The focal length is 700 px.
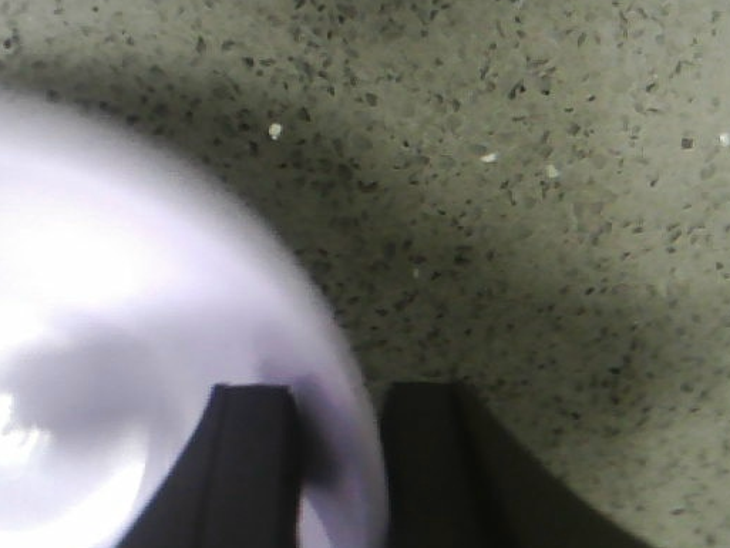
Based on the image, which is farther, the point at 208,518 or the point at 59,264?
the point at 59,264

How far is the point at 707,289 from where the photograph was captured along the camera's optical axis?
0.16 m

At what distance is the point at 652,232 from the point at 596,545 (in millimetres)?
101

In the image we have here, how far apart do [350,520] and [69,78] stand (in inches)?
3.95

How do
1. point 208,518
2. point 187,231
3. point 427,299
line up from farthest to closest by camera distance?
point 427,299 > point 187,231 > point 208,518

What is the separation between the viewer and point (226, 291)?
139mm

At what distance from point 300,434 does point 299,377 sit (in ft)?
0.04

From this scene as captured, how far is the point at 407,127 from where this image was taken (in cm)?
14.8

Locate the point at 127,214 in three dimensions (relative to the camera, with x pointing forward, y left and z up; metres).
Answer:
(0.130, 0.044, 0.011)

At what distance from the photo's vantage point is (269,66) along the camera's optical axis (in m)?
0.14

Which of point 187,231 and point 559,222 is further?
point 559,222

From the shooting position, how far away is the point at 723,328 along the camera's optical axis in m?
0.16

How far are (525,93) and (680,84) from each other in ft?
0.12

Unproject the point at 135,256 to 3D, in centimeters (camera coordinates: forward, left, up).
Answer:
(13.9, 4.6, 0.3)

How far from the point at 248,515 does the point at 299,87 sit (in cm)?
9.2

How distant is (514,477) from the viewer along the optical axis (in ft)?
0.28

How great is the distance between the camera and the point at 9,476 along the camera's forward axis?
0.514 feet

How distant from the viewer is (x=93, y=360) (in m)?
0.15

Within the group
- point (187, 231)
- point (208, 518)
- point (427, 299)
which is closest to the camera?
point (208, 518)

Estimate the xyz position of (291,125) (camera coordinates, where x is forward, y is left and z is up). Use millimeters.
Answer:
(145, 15, 31)

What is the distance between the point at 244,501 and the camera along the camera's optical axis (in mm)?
83

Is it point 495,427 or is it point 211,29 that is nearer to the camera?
point 495,427

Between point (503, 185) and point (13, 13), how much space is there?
0.10 m
